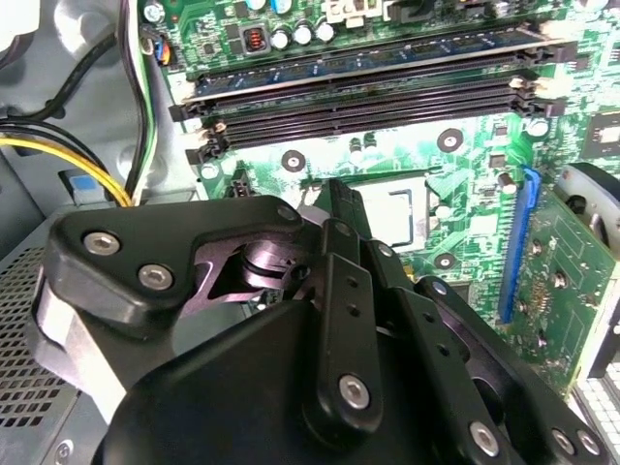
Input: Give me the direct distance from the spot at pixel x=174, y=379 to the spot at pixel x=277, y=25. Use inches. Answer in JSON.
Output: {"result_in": 5.5}
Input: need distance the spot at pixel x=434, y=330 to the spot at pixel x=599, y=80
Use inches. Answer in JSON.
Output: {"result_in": 5.7}
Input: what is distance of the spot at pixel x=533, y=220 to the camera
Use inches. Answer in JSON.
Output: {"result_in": 7.2}
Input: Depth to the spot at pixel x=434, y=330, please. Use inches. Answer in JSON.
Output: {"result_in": 3.5}
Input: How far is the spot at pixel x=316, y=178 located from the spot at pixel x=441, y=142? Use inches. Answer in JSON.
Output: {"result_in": 2.5}
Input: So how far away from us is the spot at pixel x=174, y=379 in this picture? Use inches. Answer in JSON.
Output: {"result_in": 2.4}
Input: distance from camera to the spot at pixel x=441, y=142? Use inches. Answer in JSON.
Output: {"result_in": 7.1}
